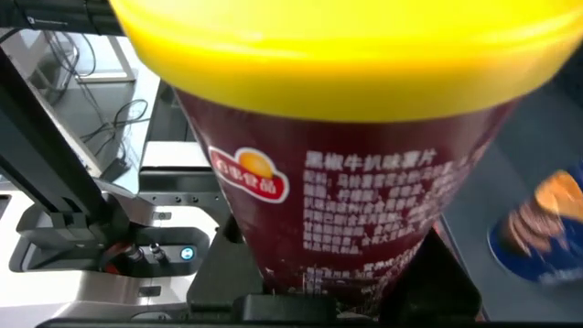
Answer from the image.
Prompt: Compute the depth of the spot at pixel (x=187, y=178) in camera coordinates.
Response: 18.6 inches

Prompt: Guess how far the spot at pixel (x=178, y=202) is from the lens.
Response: 17.6 inches

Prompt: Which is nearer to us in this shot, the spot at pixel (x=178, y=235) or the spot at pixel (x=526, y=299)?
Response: the spot at pixel (x=526, y=299)

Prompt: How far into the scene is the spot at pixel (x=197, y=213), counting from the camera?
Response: 16.7 inches

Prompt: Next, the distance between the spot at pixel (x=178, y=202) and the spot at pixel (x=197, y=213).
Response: 1.7 inches

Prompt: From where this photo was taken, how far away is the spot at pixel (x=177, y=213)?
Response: 16.6 inches

